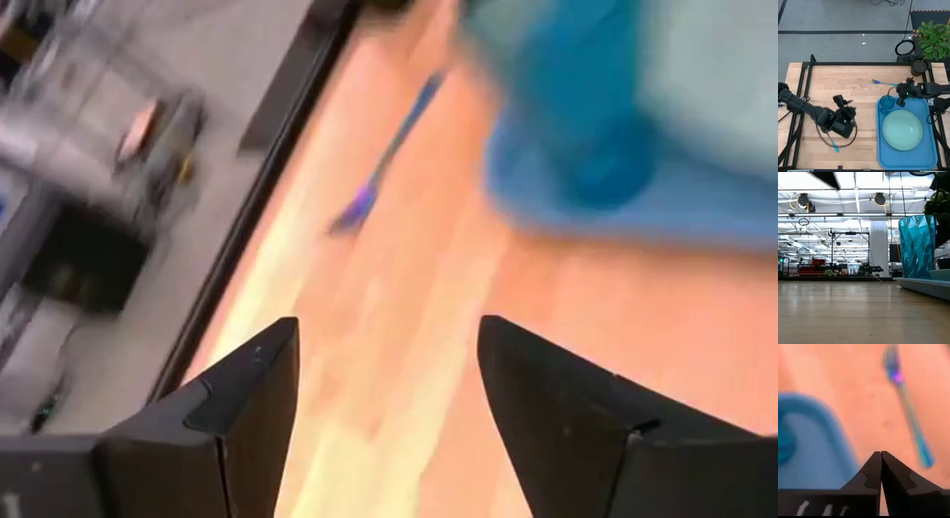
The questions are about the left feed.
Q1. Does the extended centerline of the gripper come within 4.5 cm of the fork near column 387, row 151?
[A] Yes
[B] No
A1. [A]

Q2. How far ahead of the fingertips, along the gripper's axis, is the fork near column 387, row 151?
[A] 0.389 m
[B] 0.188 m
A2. [A]

